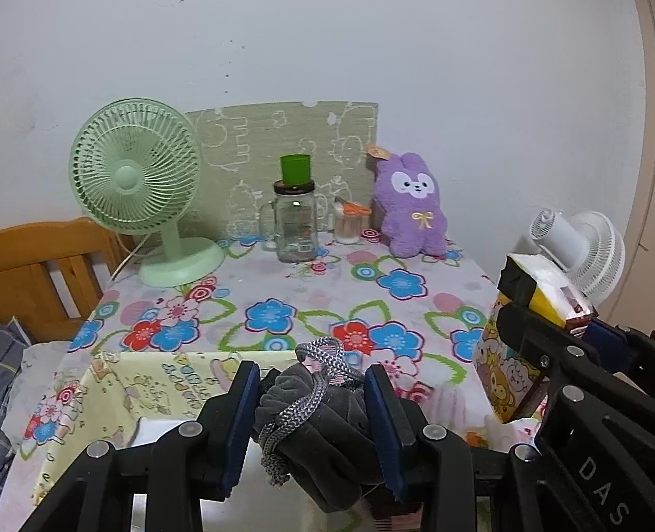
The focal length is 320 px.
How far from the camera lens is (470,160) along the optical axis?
678mm

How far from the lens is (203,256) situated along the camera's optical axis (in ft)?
1.837

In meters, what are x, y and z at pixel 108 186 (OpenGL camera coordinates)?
(-0.307, 0.120, -0.362)

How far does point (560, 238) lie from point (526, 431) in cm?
55.0

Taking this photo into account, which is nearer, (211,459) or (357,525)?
(211,459)

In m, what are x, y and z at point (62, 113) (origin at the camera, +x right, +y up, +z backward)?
(-0.575, 0.357, -0.455)

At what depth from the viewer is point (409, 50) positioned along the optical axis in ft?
1.775

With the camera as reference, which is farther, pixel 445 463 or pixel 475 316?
pixel 475 316

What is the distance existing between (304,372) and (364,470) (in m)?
0.045

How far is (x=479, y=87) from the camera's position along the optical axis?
591 mm

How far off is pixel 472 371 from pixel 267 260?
1.316 ft

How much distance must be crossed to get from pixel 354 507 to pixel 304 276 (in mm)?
379

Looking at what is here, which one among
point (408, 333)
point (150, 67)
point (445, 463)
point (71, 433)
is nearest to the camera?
point (445, 463)

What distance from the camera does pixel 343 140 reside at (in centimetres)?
62.4

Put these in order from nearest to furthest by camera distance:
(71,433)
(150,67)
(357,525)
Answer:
1. (71,433)
2. (357,525)
3. (150,67)

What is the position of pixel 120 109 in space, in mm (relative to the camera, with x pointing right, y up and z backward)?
(-278, 223, -329)

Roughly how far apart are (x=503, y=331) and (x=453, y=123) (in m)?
0.654

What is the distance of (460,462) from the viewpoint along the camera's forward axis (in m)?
0.060

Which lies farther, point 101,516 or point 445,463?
point 445,463

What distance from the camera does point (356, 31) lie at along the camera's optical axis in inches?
20.10

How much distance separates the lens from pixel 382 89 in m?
0.581

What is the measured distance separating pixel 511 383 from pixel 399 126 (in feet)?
2.004

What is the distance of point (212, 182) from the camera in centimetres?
62.0
